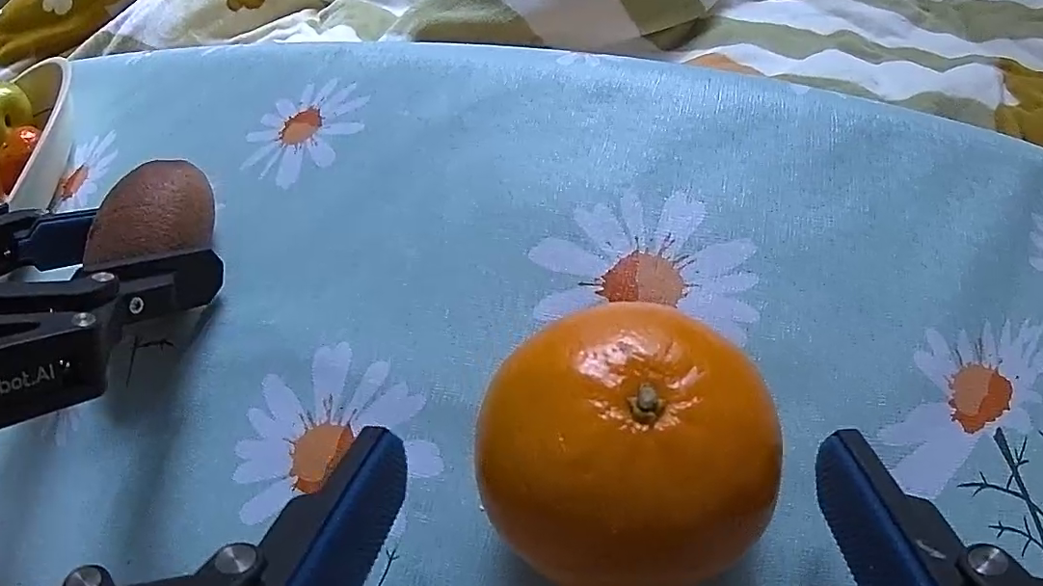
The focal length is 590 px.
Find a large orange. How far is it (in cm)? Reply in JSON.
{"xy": [628, 445], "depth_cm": 9.0}
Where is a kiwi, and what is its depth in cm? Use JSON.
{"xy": [155, 211], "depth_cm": 14.6}
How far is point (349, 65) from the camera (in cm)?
22.0
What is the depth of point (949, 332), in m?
0.146
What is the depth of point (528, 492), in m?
0.094
